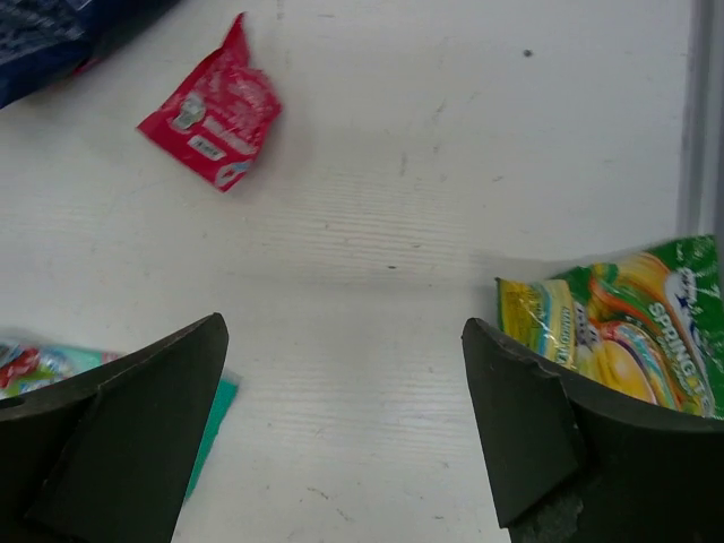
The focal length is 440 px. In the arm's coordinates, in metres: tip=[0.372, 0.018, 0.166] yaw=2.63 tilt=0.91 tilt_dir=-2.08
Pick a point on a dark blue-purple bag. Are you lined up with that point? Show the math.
Dark blue-purple bag: pixel (51, 39)
Where the gripper would land if lowered straight down: (355, 307)
Offset right in the picture ~ -0.176 m
Offset up in the picture ~ 0.156 m
Picture right, in the arm's axes = (cos(yaw), sin(yaw)) = (cos(2.63), sin(2.63)) = (-0.872, 0.490)
Picture up, in the arm's axes = (-sin(yaw), cos(yaw)) = (-0.490, -0.872)
Move = offset right * picture right + offset up * picture up = -0.176 * (-0.872, 0.490) + 0.156 * (-0.490, -0.872) = (0.077, -0.222) m
Target = tip + move = (0.372, 0.018) + (0.077, -0.222) = (0.449, -0.204) m
Distance to move = sqrt(0.077**2 + (-0.222)**2) = 0.235 m
Lined up (within 0.02 m)? 0.235 >= 0.02, so no
